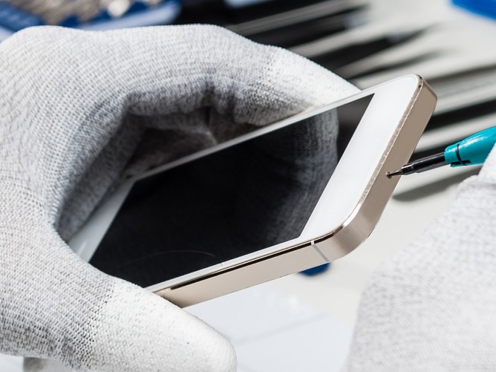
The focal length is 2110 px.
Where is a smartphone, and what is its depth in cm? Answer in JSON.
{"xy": [260, 198], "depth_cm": 58.4}
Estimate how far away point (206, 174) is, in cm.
61.3
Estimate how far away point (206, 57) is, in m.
0.605
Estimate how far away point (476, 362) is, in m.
0.473
